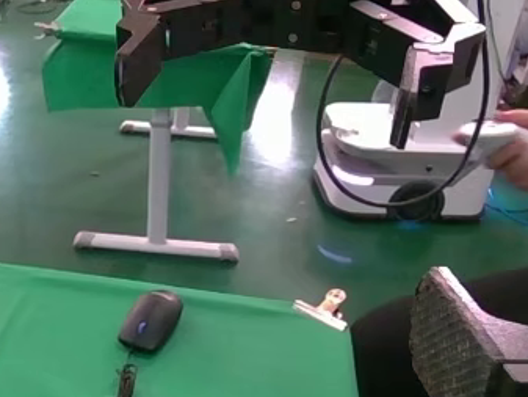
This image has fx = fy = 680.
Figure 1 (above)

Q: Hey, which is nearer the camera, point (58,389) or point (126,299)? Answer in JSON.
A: {"result": "point (58,389)"}
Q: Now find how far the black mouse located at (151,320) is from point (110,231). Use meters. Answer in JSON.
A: {"result_m": 1.74}
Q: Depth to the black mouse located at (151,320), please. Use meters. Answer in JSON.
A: {"result_m": 0.82}
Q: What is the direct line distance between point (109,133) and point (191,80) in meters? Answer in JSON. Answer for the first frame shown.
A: {"result_m": 1.63}
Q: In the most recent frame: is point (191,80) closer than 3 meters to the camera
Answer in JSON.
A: {"result": true}
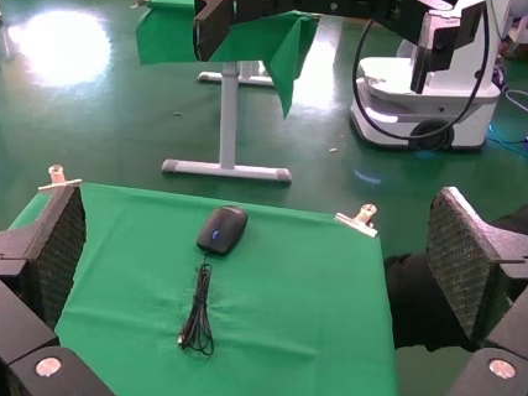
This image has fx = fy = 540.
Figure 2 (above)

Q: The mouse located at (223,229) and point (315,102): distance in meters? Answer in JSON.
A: {"result_m": 2.28}
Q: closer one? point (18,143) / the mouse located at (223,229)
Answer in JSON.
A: {"result": "mouse located at (223,229)"}
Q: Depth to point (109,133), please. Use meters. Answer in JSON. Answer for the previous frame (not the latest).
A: {"result_m": 3.24}
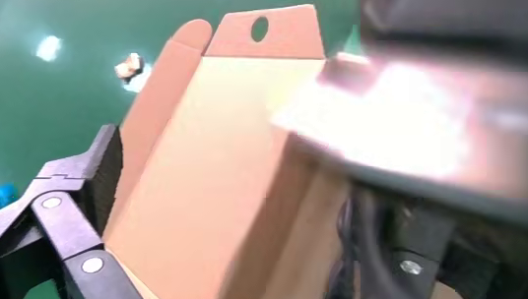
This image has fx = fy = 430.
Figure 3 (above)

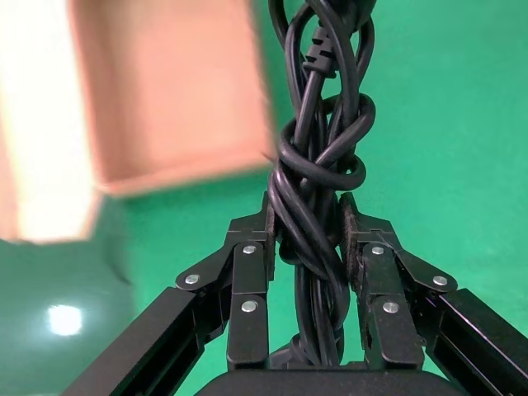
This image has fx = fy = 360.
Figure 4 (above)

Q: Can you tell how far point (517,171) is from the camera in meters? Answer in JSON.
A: {"result_m": 0.31}
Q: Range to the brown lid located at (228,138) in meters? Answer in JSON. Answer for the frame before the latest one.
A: {"result_m": 0.39}
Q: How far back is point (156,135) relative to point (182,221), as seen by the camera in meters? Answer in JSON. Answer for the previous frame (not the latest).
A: {"result_m": 0.07}
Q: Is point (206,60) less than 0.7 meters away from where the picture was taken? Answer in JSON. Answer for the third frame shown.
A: {"result": true}
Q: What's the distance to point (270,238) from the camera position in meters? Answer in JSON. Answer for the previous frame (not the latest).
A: {"result_m": 0.35}
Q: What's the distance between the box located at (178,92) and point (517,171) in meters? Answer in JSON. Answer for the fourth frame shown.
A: {"result_m": 0.33}
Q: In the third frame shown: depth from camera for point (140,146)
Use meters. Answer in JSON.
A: {"result_m": 0.43}
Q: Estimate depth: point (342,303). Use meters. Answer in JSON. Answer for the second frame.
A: {"result_m": 0.77}
